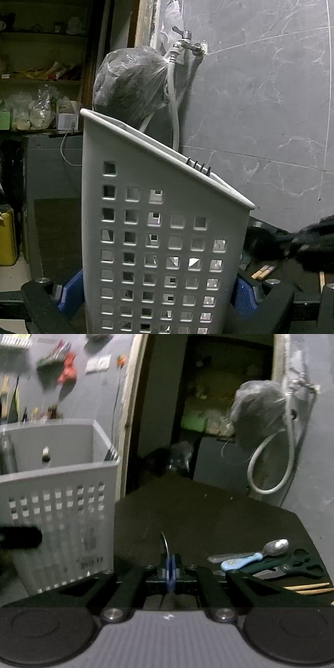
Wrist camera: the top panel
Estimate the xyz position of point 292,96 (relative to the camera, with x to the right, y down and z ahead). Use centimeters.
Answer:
(27.2, -15.9, 56.6)

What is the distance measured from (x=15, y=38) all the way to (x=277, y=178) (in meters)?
2.041

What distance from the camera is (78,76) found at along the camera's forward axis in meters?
1.999

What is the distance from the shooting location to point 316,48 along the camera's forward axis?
0.501 meters

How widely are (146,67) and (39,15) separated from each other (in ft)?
5.478

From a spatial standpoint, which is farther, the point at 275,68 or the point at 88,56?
the point at 88,56

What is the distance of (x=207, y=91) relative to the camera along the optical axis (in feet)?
2.798

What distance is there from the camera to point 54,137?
1.182 metres

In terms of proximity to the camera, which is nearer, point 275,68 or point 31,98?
point 275,68

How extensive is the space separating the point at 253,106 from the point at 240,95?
0.200 ft

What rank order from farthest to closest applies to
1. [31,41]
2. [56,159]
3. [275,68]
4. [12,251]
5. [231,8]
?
[31,41]
[12,251]
[56,159]
[231,8]
[275,68]

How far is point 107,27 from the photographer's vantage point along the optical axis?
76.39 inches

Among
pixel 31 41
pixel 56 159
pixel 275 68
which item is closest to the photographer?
pixel 275 68

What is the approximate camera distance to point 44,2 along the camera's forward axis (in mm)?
1823

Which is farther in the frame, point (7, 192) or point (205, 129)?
point (7, 192)

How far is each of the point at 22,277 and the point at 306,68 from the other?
164.8 cm

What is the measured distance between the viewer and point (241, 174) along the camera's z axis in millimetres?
711

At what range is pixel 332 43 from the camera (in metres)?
0.464

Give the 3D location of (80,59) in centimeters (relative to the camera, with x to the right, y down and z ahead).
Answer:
(-64.4, -83.1, 200.1)

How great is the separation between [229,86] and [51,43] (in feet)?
5.541

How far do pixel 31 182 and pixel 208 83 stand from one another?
854mm

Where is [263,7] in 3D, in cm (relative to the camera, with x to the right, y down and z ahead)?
(24.8, -41.8, 62.4)

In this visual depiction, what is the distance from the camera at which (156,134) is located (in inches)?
36.92
